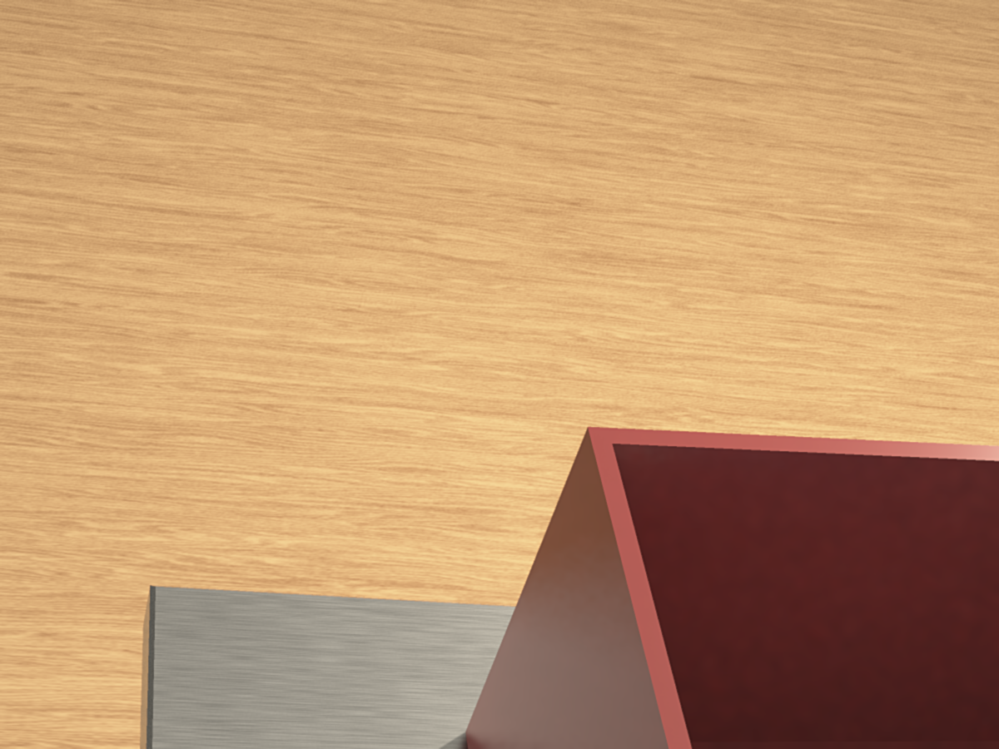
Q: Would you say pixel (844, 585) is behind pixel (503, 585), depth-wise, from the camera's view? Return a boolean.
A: False
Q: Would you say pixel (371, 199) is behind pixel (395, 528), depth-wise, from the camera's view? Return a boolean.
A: True
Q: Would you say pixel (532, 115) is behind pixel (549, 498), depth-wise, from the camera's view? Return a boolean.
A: True
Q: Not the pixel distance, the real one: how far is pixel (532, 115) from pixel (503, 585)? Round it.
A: 0.8 m.
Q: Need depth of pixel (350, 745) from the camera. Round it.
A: 0.7 m.
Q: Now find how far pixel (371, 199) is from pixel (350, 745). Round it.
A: 1.7 m.
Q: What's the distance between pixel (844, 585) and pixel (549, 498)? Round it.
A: 1.4 m.
